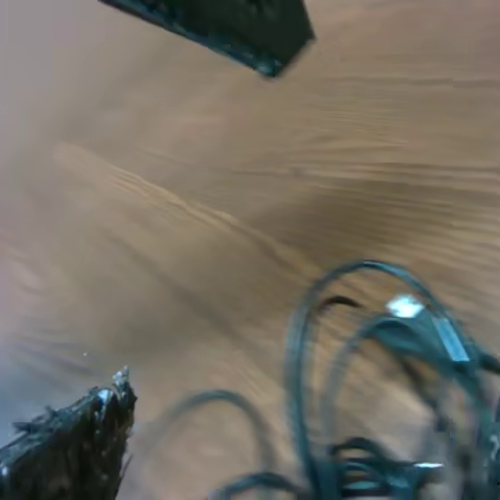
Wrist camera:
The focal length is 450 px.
Check whether the silver-tipped plug at (424, 327) sits less than 100 millimeters away from the jaw tips. Yes or no?
No.

